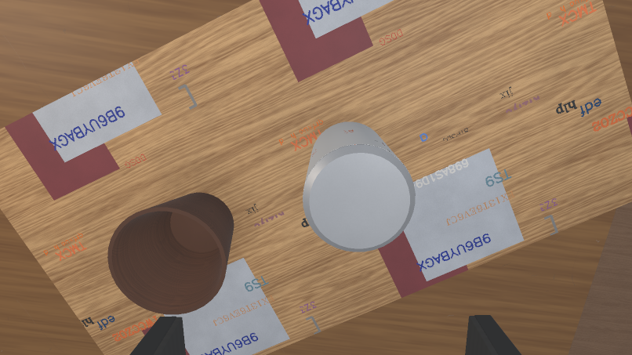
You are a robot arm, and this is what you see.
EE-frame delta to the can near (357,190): Right by 0.7 inches, up by 0.3 inches, forward by 4.6 inches
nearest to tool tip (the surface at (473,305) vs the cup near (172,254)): The cup near (172,254)
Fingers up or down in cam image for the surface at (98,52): Up
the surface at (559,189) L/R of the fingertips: Right
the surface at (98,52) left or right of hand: Left
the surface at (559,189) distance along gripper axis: 9.3 inches
